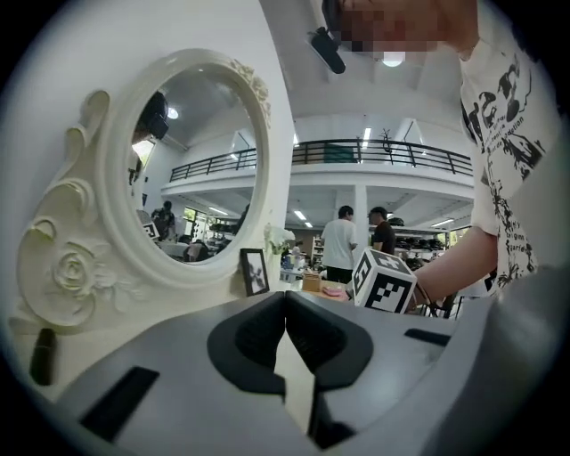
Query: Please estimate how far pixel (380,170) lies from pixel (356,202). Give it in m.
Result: 0.89 meters
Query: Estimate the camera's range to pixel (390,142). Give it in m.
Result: 2.52 meters
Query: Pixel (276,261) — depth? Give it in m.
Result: 0.77 meters
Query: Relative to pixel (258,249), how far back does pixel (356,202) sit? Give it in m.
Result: 1.99 meters
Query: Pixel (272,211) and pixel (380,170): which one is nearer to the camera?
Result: pixel (272,211)
